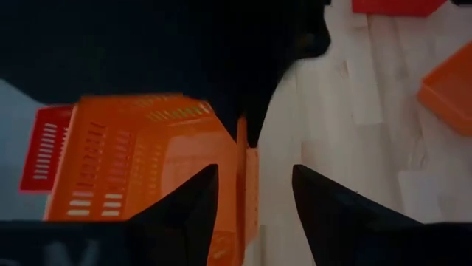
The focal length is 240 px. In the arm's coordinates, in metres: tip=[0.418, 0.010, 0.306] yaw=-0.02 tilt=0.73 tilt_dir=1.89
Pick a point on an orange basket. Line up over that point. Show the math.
Orange basket: at (454, 95)
Going straight down, the gripper lands at: (297, 205)
Error right in the picture ≈ 0.255 m
Error up in the picture ≈ 0.162 m
Picture right, in the arm's axes = (cos(yaw), sin(yaw)) = (cos(-0.02), sin(-0.02)) = (1.000, -0.020)
Picture up, in the arm's axes = (-sin(yaw), cos(yaw)) = (0.020, 1.000)
Move = error right × picture right + error up × picture up = 0.255 × (1.000, -0.020) + 0.162 × (0.020, 1.000) = (0.258, 0.157) m
Target = tip + move = (0.418, 0.010) + (0.258, 0.157) = (0.676, 0.167) m
Distance to move = √(0.258² + 0.157²) = 0.302 m
Lined up to begin with (within 0.02 m)? 0.302 ≥ 0.02, so no
